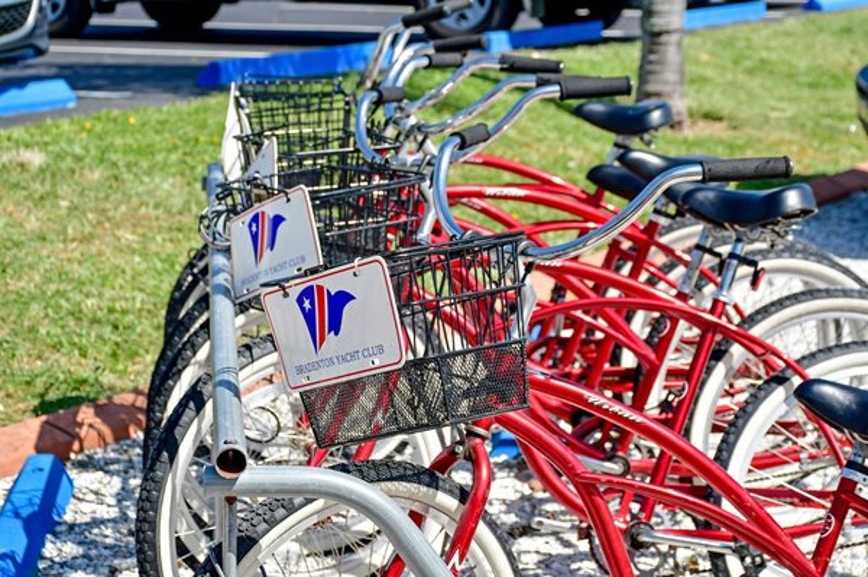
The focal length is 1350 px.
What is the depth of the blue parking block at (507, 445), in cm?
460.2
